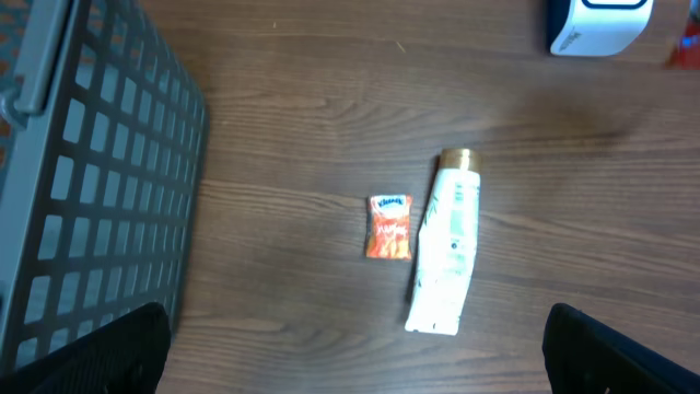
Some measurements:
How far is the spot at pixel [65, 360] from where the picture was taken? 0.063 metres.
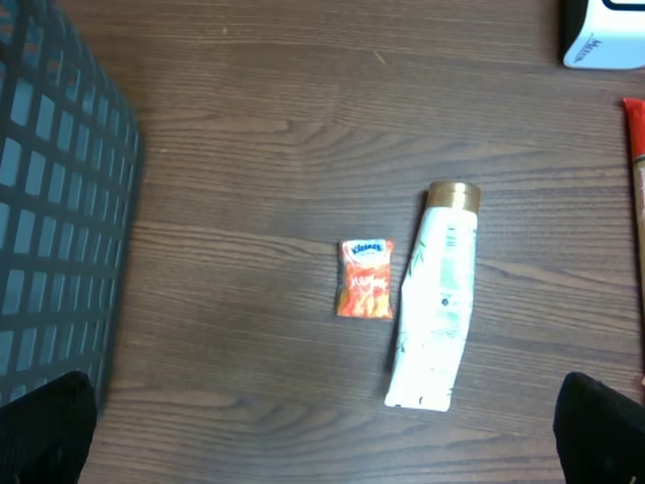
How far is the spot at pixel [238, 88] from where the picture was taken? 0.468 metres.
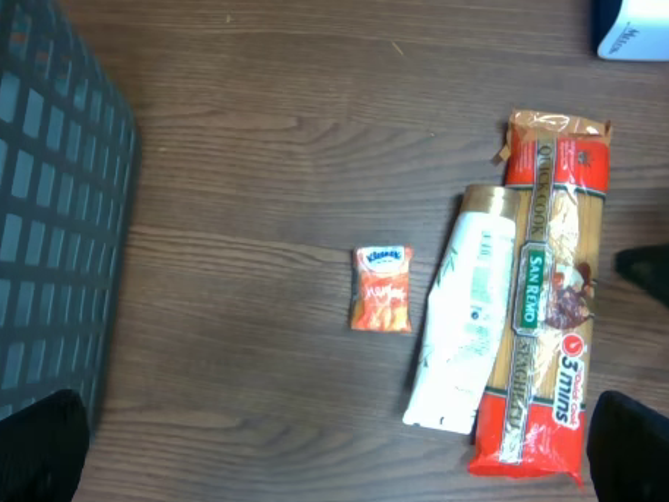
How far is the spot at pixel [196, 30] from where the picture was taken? 0.476 metres.
